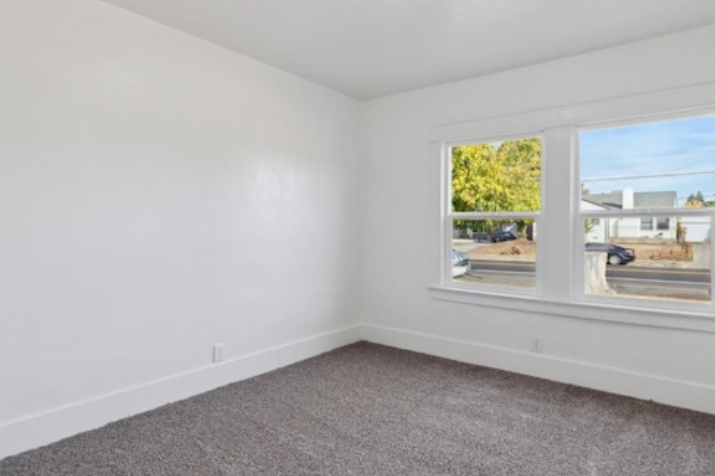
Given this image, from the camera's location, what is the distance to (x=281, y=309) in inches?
154

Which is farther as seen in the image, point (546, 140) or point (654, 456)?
point (546, 140)

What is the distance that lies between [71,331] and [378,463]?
191 centimetres

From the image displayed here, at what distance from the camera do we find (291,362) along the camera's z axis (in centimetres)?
395

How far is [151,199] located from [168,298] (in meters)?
0.69

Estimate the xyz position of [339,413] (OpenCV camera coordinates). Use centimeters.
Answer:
(-11, 115, 295)

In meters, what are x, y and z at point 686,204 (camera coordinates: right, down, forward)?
(2.32, -0.23, 2.95)

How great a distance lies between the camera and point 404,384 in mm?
3463

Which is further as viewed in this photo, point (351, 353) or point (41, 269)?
point (351, 353)

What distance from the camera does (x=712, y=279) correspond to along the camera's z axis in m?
2.86

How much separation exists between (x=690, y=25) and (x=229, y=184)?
3.44 metres

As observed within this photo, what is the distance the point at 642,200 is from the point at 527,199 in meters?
0.86

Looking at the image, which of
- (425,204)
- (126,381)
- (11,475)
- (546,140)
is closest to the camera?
(11,475)

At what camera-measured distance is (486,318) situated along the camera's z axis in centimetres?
386

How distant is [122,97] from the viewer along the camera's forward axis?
2837 mm

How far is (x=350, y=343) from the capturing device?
4.58m

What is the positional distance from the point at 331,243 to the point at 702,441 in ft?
10.3

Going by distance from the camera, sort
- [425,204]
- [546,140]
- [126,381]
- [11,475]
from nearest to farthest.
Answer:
[11,475], [126,381], [546,140], [425,204]

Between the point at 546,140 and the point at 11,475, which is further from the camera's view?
the point at 546,140

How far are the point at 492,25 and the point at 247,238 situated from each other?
95.6 inches

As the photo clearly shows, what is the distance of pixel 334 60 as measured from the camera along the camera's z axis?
3550 millimetres

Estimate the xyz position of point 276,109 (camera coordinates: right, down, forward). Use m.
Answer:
(-0.69, -1.12, 3.81)

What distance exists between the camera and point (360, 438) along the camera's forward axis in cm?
263
